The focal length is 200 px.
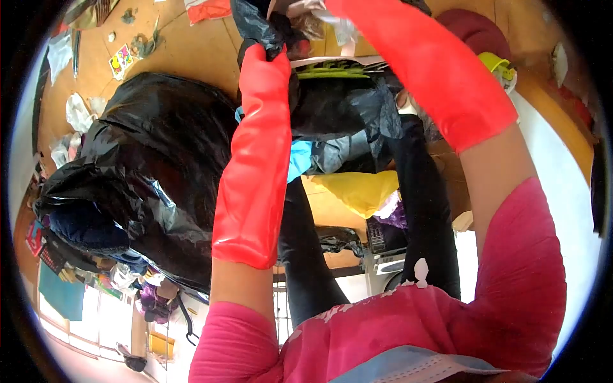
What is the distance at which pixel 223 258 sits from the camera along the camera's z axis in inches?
9.28

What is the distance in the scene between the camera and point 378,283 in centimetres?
122.3

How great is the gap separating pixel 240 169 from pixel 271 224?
0.290 ft

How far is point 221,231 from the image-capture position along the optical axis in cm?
25.0

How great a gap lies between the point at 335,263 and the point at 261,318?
1887 millimetres

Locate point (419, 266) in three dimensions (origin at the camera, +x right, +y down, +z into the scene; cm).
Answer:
(14.5, 10.1, 21.0)

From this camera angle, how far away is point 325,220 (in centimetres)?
128.0

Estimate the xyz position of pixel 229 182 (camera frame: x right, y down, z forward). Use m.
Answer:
(-0.111, -0.008, 0.264)

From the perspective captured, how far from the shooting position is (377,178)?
0.699 m

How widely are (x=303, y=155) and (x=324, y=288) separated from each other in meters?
0.398

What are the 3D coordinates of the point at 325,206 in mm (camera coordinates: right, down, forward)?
(111, 116, 1227)

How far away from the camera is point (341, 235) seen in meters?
1.294

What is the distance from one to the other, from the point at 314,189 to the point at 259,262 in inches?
27.58

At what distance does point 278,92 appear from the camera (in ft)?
0.872

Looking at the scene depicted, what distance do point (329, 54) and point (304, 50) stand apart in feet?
0.196

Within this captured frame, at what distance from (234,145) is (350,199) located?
1.786 ft

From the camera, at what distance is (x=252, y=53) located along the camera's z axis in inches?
9.89

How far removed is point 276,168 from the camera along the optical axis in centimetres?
26.2
